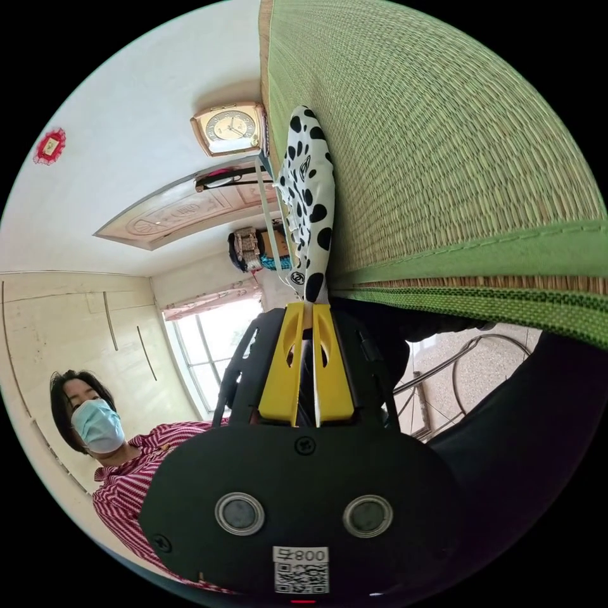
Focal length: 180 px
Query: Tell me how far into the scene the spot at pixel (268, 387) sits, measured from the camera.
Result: 0.07 m
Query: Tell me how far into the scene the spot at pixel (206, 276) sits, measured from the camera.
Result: 2.21 m
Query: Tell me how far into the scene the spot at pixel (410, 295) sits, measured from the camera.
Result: 0.08 m
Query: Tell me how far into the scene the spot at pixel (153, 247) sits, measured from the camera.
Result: 1.37 m
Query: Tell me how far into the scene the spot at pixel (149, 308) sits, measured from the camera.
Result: 2.04 m
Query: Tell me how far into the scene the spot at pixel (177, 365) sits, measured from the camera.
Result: 2.38 m
